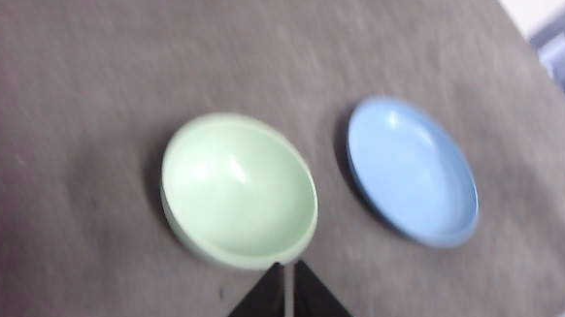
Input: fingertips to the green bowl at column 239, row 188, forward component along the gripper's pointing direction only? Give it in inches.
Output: roughly 10.6 in
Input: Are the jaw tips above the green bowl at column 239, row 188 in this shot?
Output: no
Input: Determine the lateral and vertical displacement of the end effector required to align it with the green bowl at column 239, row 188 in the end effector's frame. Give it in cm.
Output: 4.8 cm left / 8.8 cm down
